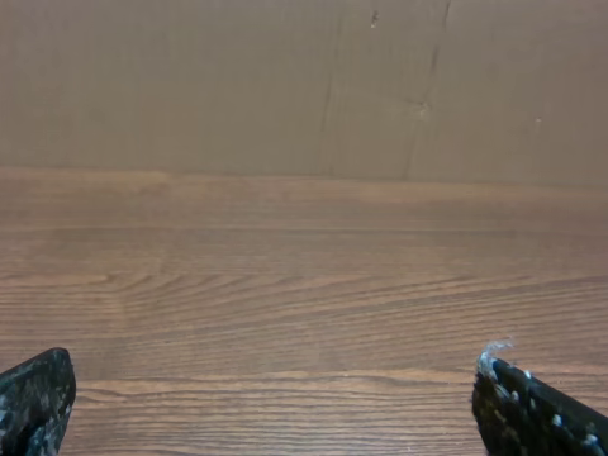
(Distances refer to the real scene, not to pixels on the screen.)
Any idea how far pixel (198, 264) is from pixel (528, 185)? Round it.
Looks like 23 in.
How far from the camera would you say pixel (198, 264) is? Round it.
Somewhere near 16 in.
please estimate depth for pixel (229, 181)
Round it.
The depth is 23 in.
Of pixel (528, 185) and pixel (129, 151), which has the smaller depth?
Closer: pixel (129, 151)
Does pixel (66, 300) appear closer to the camera than pixel (27, 69) in this picture?
Yep
I want to know how far pixel (66, 300) is from pixel (525, 251). Round it.
roughly 20 in
